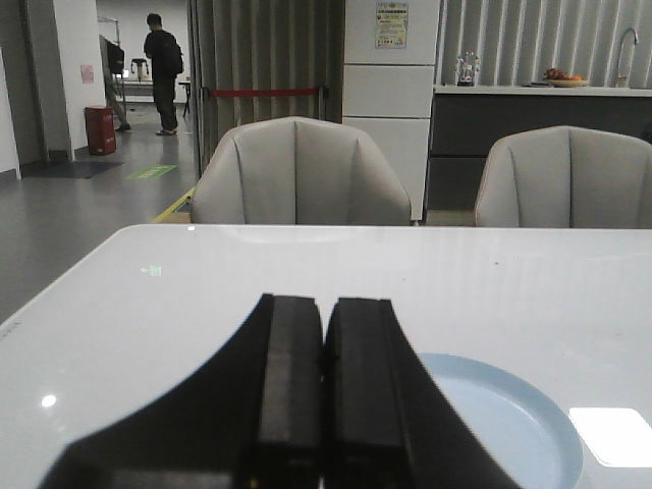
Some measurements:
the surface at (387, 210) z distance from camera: 1117 millimeters.
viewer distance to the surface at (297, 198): 1203 millimeters.
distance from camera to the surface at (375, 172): 1145 millimeters.
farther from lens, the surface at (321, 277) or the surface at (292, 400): The surface at (321, 277).
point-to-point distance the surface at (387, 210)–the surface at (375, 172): 95 millimeters.
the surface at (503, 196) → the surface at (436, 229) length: 235 millimeters.
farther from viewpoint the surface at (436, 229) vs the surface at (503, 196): The surface at (503, 196).
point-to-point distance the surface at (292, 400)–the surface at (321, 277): 612 millimeters.
